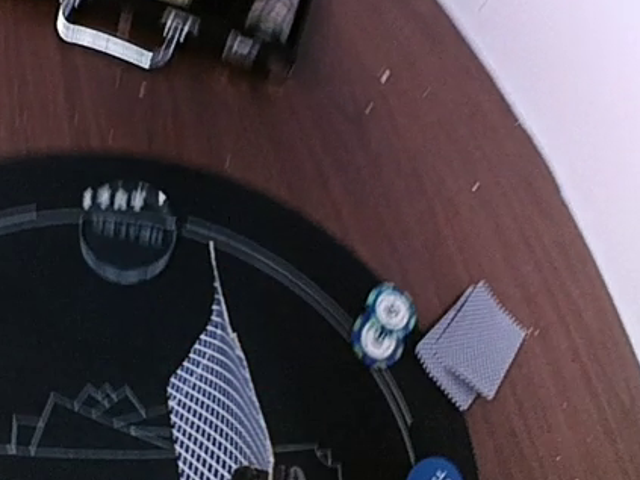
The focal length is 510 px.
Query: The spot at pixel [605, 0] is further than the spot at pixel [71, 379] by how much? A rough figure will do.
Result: 19cm
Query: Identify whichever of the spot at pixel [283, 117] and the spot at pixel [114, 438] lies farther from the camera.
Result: the spot at pixel [283, 117]
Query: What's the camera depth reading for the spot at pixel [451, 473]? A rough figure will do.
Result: 32cm
